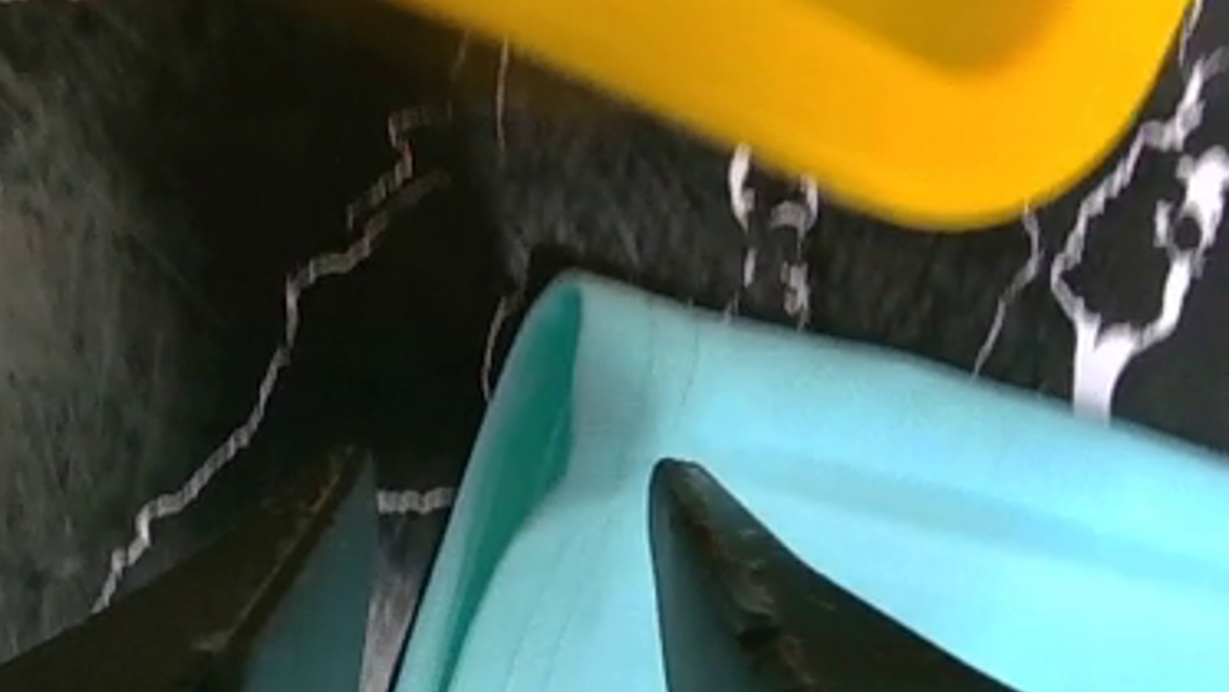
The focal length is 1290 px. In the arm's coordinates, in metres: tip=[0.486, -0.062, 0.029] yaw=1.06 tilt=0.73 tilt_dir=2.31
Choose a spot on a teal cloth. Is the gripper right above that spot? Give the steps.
Teal cloth: pixel (1158, 588)
Where the gripper would land: (480, 464)
Offset right in the picture: about 0.103 m
Offset up in the picture: about -0.025 m
Picture right, in the arm's axes = (cos(yaw), sin(yaw)) = (cos(1.06), sin(1.06)) = (0.489, 0.872)
Picture up, in the arm's axes = (-sin(yaw), cos(yaw)) = (-0.872, 0.489)
Move = offset right * picture right + offset up * picture up = 0.103 * (0.489, 0.872) + (-0.025) * (-0.872, 0.489) = (0.072, 0.078) m
New position = tip + move = (0.486, -0.062) + (0.072, 0.078) = (0.558, 0.016) m
Distance to move = sqrt(0.072^2 + 0.078^2) = 0.106 m
Lined up (within 0.02 m)? 0.106 >= 0.02, so no
